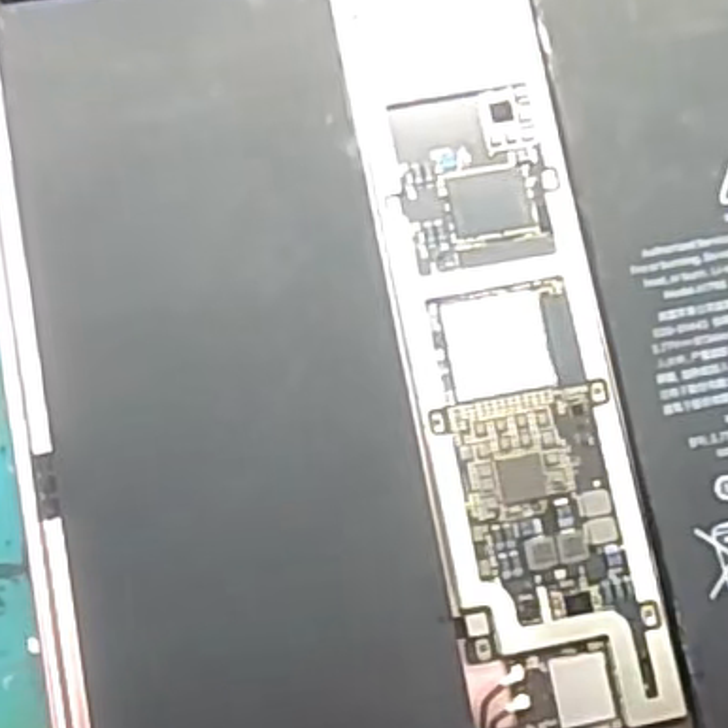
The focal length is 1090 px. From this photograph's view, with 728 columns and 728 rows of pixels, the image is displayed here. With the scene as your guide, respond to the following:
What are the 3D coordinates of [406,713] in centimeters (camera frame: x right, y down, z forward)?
(0.7, 6.0, 18.4)

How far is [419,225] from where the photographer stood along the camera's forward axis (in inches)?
7.95

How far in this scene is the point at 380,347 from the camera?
0.649ft

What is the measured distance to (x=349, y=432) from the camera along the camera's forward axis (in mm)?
194

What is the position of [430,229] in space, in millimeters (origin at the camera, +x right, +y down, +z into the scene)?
(13, -25, 202)

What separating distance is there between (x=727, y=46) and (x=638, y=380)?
2.70 inches

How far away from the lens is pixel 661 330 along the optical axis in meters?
0.197

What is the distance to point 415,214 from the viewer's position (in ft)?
0.664

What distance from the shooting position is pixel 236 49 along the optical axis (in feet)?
0.685

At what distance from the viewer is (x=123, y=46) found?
0.684 feet

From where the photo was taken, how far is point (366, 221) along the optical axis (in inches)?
7.94

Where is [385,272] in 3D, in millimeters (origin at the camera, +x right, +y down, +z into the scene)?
(4, -17, 200)

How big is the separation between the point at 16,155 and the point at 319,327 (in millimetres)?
63

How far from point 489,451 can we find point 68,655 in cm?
8.0

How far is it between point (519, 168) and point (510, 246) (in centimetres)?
1.5

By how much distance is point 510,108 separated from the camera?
0.207 m
